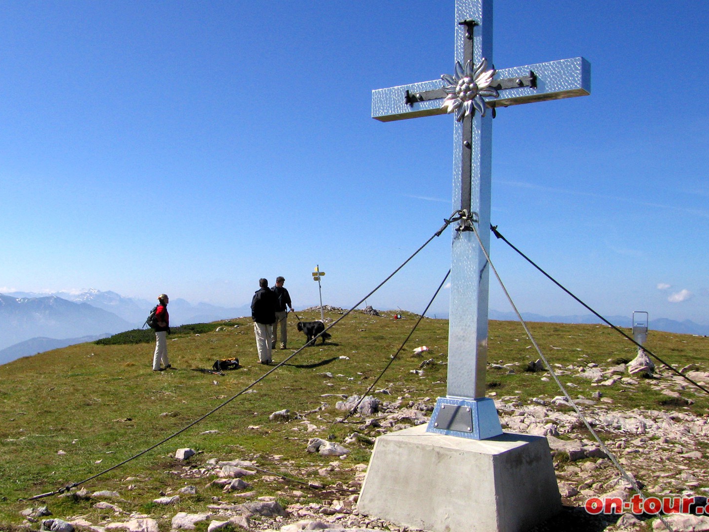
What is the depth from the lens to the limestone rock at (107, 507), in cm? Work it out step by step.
Edge pixels: (93, 504), (122, 510)
Real span across the view ~ 26.0 cm
Span in the image = sqrt((122 - 93)**2 + (510 - 504)**2) = 30 px
Focal length ~ 570 px
Depth = focal length * real span / span in the image = 570 * 26.0 / 30 = 494.0 cm
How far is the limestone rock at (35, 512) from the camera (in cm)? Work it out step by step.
Edge pixels: (20, 514), (49, 510)
Real span across the view ~ 25.2 cm
Span in the image = sqrt((49 - 20)**2 + (514 - 510)**2) = 29 px
Depth = focal length * real span / span in the image = 570 * 25.2 / 29 = 495.3 cm
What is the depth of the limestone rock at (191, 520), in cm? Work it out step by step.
Edge pixels: (172, 517), (207, 519)
Real span across the view ~ 28.4 cm
Span in the image = sqrt((207 - 172)**2 + (519 - 517)**2) = 35 px
Depth = focal length * real span / span in the image = 570 * 28.4 / 35 = 462.5 cm
